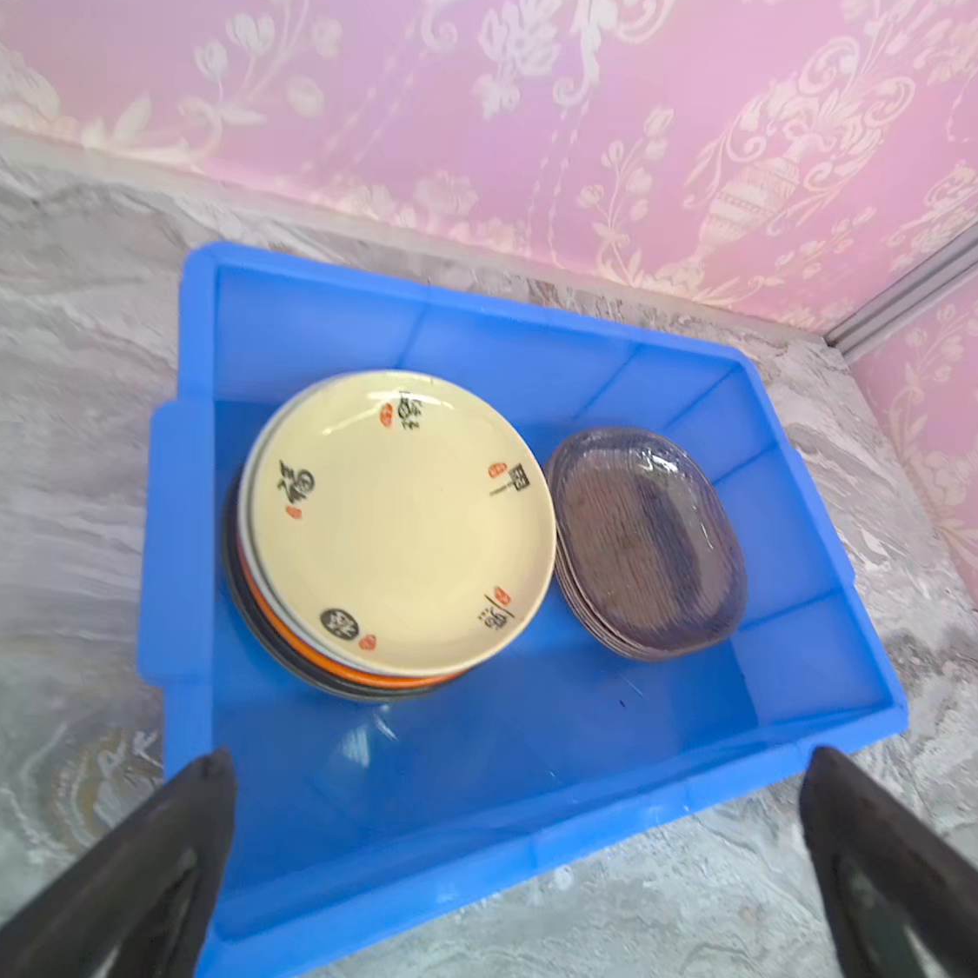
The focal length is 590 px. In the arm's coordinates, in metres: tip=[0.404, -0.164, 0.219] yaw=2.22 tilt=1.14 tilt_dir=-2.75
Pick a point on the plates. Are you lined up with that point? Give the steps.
Plates: at (395, 522)
Where the gripper would land if lowered vertically: (273, 848)
Gap right in the image ~ 0.027 m
Gap up in the image ~ 0.133 m
Image right, in the arm's axes = (cos(yaw), sin(yaw)) = (cos(2.22), sin(2.22)) = (-0.605, 0.797)
Image up, in the arm's axes = (-sin(yaw), cos(yaw)) = (-0.797, -0.605)
Move = gap right * image right + gap up * image up = 0.027 * (-0.605, 0.797) + 0.133 * (-0.797, -0.605) = (-0.122, -0.059) m
Goal = tip + move = (0.404, -0.164) + (-0.122, -0.059) = (0.282, -0.223) m
Length of the move = sqrt((-0.122)**2 + (-0.059)**2) = 0.136 m
Lined up (within 0.02 m)? 0.136 >= 0.02, so no
